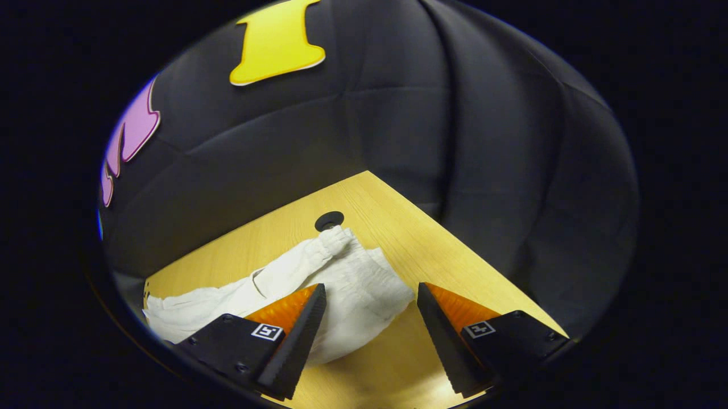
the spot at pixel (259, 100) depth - 7.7 in.
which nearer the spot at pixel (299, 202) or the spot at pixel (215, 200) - The spot at pixel (215, 200).
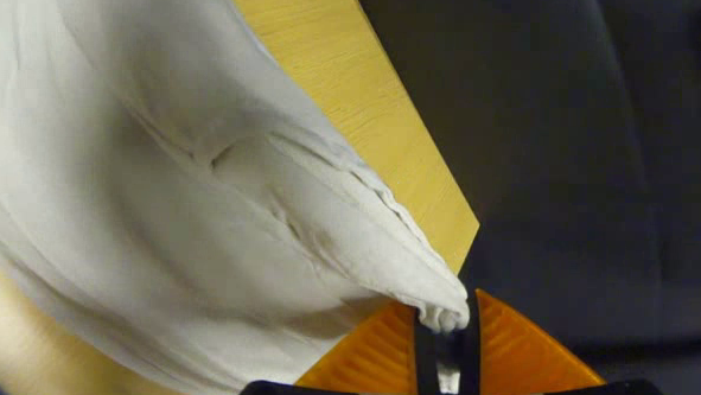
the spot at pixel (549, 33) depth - 8.9 in.
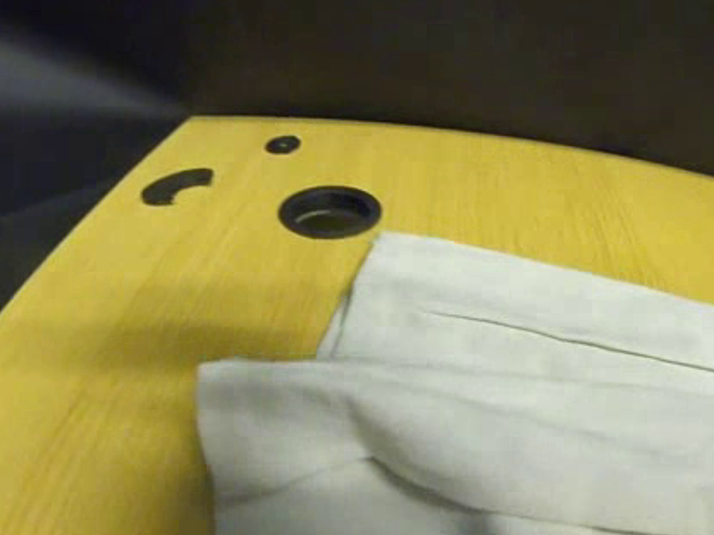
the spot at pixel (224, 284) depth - 9.3 in.
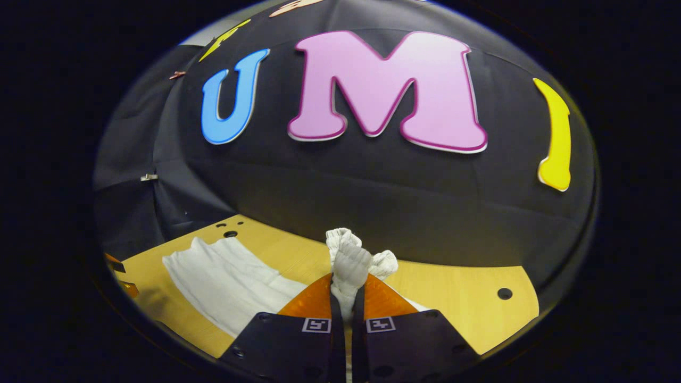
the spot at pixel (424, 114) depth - 10.0 in.
